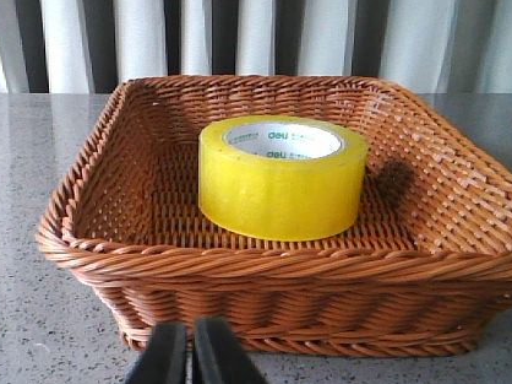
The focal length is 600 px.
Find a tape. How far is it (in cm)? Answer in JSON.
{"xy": [279, 174], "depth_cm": 36.2}
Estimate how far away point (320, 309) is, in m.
0.272
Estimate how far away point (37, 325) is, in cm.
31.9
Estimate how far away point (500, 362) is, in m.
0.293
